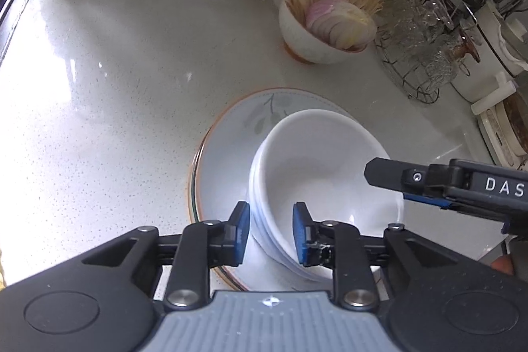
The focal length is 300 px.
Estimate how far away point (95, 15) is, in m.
0.267
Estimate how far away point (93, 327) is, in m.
0.043
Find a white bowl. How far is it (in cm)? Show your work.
Location: (305, 46)
Endpoints: (279, 23), (345, 61)
Apparent size = √((345 - 279)² + (61 - 23)²) = 76 px
Physical size ≈ 8.7 cm
Depth = focal length · physical size / apparent size = 300 · 8.7 / 76 = 34.3 cm
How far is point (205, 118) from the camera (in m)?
0.277
